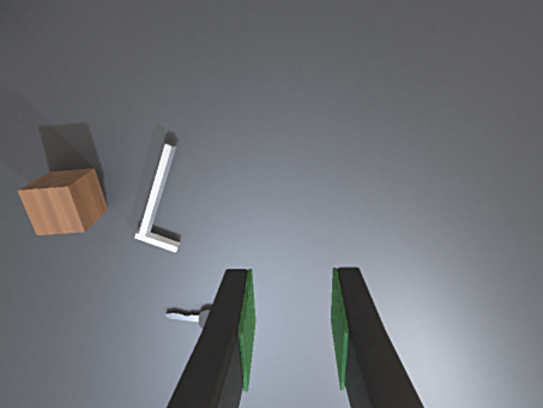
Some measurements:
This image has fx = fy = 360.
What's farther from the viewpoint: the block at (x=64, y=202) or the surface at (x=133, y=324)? Of the block at (x=64, y=202) and the surface at (x=133, y=324), the one sitting further away is the surface at (x=133, y=324).
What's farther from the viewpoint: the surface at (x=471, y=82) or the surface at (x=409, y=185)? Of the surface at (x=471, y=82) and the surface at (x=409, y=185), the one sitting further away is the surface at (x=409, y=185).
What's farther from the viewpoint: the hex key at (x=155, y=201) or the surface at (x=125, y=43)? Of the hex key at (x=155, y=201) and the surface at (x=125, y=43), the one sitting further away is the hex key at (x=155, y=201).
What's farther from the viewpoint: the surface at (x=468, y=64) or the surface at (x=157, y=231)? Of the surface at (x=468, y=64) and the surface at (x=157, y=231), the one sitting further away is the surface at (x=157, y=231).
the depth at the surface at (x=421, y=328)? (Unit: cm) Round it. The estimated depth of the surface at (x=421, y=328) from the camera is 26 cm.
